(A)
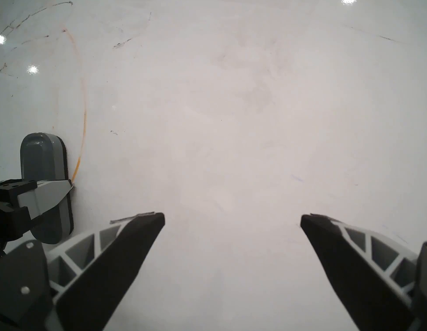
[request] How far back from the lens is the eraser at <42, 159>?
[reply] 8.6 inches
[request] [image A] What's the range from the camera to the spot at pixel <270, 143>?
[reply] 8.3 inches
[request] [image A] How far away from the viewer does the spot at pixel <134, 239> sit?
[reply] 3.4 inches
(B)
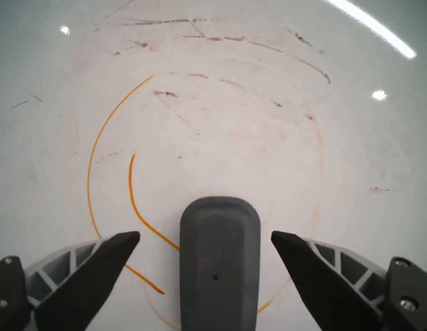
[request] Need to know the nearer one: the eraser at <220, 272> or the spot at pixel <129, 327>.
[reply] the eraser at <220, 272>
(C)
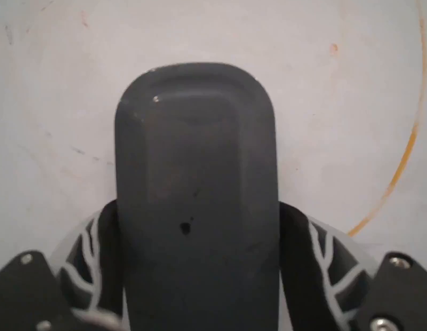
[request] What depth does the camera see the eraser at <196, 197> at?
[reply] 3.6 inches
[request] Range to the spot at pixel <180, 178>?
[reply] 3.6 inches
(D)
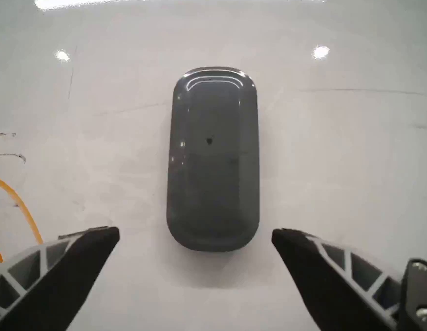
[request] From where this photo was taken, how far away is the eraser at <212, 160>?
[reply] 5.9 inches
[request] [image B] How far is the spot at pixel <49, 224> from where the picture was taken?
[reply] 6.6 inches
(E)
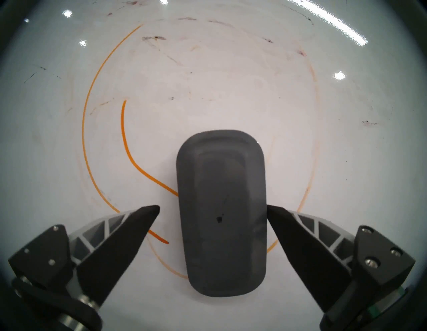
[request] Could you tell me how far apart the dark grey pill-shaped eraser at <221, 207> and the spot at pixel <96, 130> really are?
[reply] 4.8 inches
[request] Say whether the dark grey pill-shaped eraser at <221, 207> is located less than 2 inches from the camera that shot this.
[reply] no
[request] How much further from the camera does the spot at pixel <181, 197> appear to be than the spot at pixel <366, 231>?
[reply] 2.1 inches
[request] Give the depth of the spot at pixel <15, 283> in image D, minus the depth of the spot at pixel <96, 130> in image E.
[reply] -2.8 inches
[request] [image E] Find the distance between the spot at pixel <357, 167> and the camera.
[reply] 5.0 inches
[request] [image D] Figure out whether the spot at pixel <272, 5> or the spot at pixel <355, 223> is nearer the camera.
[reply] the spot at pixel <355, 223>
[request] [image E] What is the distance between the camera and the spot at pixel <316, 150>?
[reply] 5.0 inches
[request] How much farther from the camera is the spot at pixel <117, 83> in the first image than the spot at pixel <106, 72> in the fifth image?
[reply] 4.2 inches
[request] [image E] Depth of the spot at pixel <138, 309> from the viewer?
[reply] 5.6 inches
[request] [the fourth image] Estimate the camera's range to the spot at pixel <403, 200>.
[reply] 6.7 inches
